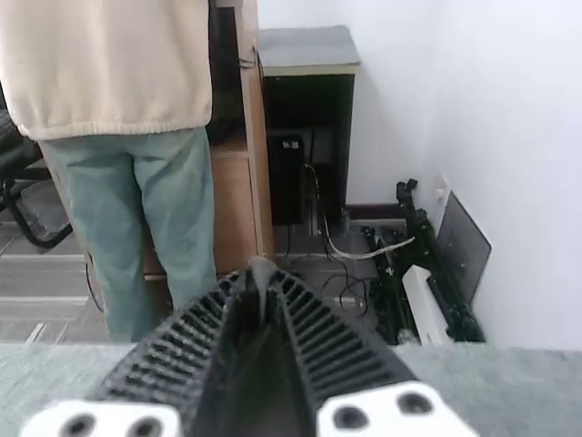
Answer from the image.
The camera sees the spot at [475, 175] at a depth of 1044mm.
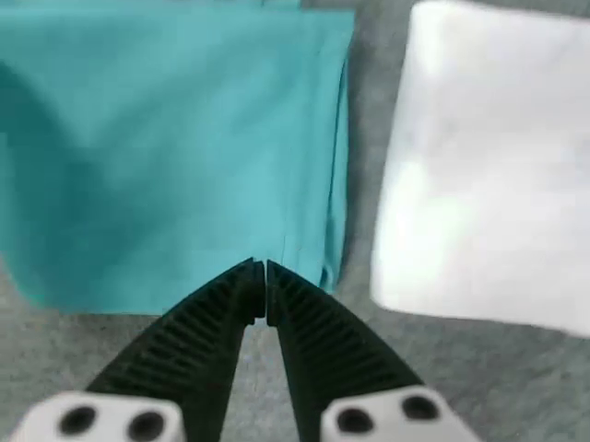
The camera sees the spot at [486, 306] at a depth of 200mm.
